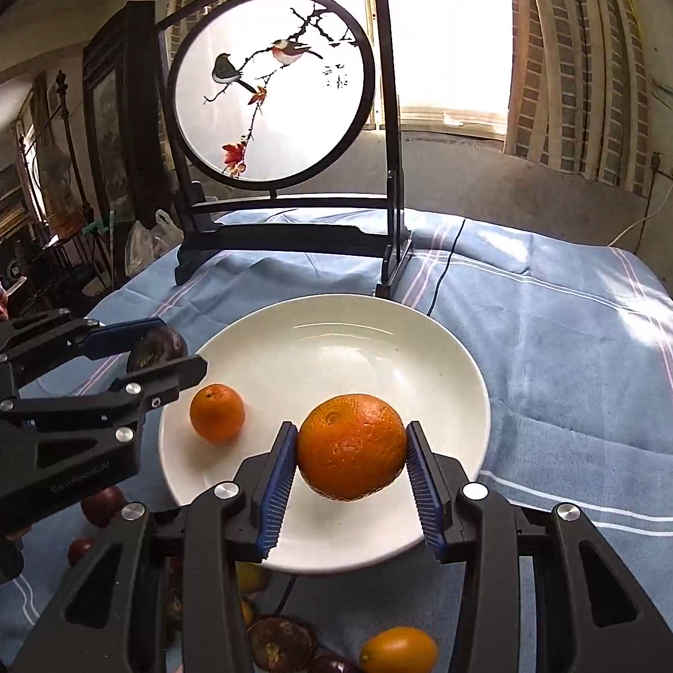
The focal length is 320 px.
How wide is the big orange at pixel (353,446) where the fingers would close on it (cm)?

4.1 centimetres.

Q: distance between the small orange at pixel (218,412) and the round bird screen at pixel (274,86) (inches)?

14.8 inches.

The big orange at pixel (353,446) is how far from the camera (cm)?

10.3 centimetres.

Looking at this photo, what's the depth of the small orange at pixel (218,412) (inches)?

8.7 inches.

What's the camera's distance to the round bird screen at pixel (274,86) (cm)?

29.1 centimetres.

